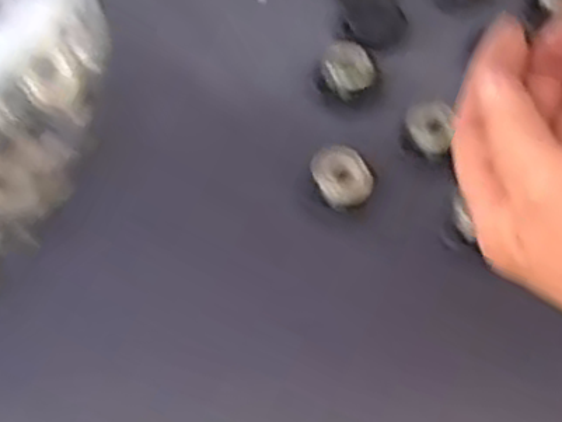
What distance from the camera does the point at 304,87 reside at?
17.78 inches

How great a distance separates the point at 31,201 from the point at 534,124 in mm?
203

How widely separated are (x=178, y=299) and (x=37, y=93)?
0.111m

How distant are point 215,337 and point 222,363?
0.040 ft

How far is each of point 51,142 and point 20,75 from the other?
0.114 ft

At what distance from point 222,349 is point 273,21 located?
0.537ft

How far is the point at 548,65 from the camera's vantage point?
333 mm

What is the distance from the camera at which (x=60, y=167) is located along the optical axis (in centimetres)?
40.3

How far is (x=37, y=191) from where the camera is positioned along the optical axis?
1.296 feet

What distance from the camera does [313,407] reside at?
1.400ft

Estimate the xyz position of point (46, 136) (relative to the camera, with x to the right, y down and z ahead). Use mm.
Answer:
(-88, -28, 390)

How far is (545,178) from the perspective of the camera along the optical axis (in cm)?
27.5

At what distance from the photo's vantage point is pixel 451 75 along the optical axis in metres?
0.447

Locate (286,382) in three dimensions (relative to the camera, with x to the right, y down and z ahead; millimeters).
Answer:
(3, 74, 426)

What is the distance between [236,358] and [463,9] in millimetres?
201

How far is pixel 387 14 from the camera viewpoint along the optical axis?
473 millimetres

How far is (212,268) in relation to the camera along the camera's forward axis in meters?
0.426

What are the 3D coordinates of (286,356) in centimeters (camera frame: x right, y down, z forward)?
(0.3, 6.3, 42.5)
